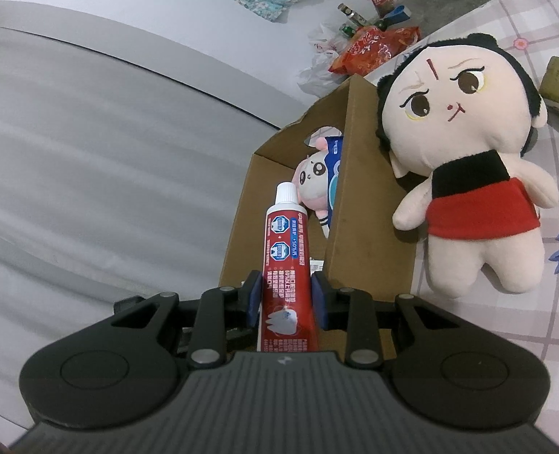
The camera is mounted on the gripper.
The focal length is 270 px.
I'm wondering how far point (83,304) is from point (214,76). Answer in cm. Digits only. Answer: 134.7
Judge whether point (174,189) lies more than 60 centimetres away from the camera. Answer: yes
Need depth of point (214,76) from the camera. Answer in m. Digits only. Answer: 1.247
